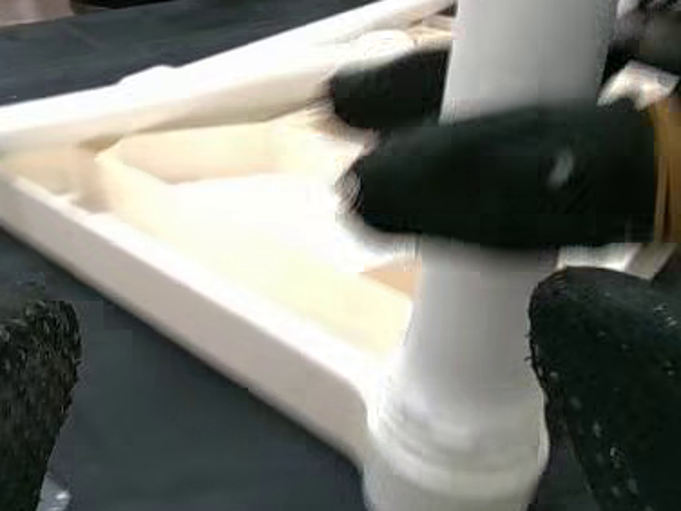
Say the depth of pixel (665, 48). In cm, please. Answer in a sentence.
Its depth is about 16.9 cm.
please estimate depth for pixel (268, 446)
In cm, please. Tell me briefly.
Around 27.1 cm.
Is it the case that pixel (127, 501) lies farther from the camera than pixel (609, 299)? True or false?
true
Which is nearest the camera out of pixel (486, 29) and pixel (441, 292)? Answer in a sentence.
It's pixel (486, 29).
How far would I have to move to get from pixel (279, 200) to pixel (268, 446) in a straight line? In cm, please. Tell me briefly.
Roughly 17.4 cm.
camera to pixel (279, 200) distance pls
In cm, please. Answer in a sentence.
Pixel (279, 200) sits about 41.2 cm away.
